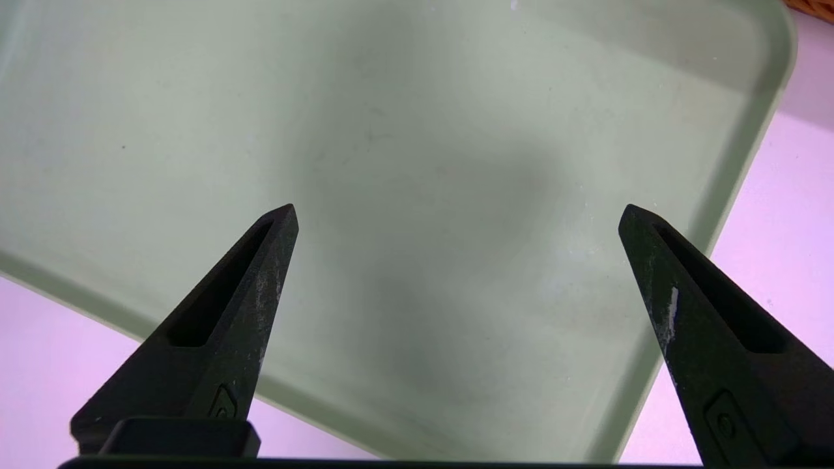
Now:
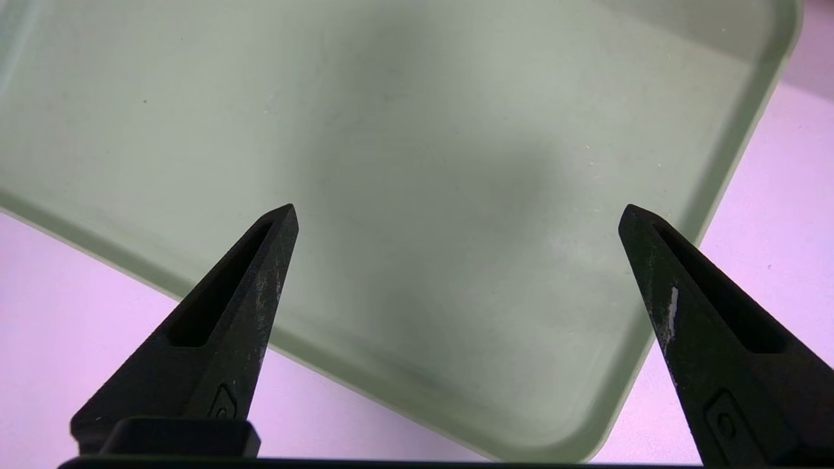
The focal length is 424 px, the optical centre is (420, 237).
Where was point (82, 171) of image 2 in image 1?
[64, 219]
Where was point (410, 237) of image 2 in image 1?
[398, 280]
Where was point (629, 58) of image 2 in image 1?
[619, 90]
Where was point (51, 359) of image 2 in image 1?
[39, 410]
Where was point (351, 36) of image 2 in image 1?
[332, 74]
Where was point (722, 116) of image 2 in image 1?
[717, 149]
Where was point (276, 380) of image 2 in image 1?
[267, 428]
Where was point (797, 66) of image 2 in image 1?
[795, 94]
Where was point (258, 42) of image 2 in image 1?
[238, 83]
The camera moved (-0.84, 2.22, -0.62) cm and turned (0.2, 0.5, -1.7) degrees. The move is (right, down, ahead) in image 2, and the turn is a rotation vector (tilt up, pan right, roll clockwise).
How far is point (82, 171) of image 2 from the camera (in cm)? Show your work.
Match in image 1: (64, 219)
Lens distortion: small
Corrected for the turn = (64, 219) rotated by (-0.2, -0.5, 1.7) degrees = (58, 210)
Shift in y = 210 - 171 = 39 px
Pixels from centre = 210 - 237 = -27 px
Depth = (focal length * move down - pixels from centre * move ahead) / shift = (424 * 2.22 - (-27) * (-0.62)) / 39 = (941.28 - 16.74) / 39 = 924.54 / 39 = 23.7 cm
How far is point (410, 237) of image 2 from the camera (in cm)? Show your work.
Match in image 1: (398, 280)
Lens distortion: small
Corrected for the turn = (398, 280) rotated by (-0.2, -0.5, 1.7) degrees = (393, 281)
Shift in y = 281 - 237 = 44 px
Pixels from centre = 281 - 237 = 44 px
Depth = (focal length * move down - pixels from centre * move ahead) / shift = (424 * 2.22 - 44 * (-0.62)) / 44 = (941.28 - (-27.28)) / 44 = 968.56 / 44 = 22.0 cm
